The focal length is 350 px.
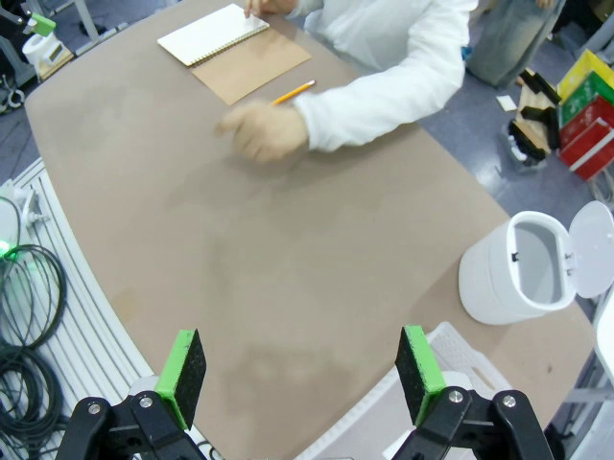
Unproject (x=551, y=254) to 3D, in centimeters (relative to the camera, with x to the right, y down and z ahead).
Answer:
(36.4, 2.5, 43.1)

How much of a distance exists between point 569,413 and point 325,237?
1.755 meters

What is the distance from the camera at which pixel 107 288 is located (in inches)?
17.96

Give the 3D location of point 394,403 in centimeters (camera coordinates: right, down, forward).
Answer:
(12.1, 22.9, 43.3)

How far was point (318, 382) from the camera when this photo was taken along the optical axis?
0.439m

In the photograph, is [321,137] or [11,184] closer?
[321,137]

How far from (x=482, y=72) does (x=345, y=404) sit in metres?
2.187

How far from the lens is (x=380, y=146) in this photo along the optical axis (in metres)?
0.576

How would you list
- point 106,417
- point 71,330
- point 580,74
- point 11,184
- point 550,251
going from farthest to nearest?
point 580,74 > point 11,184 > point 71,330 > point 550,251 > point 106,417

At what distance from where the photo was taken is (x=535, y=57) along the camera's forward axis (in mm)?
2163

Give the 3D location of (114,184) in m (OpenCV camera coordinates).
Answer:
(-0.319, -0.089, 0.513)

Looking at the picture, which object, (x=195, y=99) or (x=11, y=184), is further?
(x=11, y=184)

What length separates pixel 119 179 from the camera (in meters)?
0.517

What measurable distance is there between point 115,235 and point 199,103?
0.278 m

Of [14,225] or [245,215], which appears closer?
[245,215]

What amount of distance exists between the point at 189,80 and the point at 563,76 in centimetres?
304.8

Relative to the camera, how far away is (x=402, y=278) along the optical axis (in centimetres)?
49.8

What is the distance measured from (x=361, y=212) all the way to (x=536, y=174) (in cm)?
176.0

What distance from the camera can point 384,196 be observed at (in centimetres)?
54.2

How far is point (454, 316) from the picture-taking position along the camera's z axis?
0.484m

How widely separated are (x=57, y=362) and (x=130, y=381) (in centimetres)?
18.1

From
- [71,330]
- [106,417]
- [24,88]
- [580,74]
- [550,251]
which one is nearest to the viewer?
[106,417]

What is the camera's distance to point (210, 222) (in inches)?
19.84
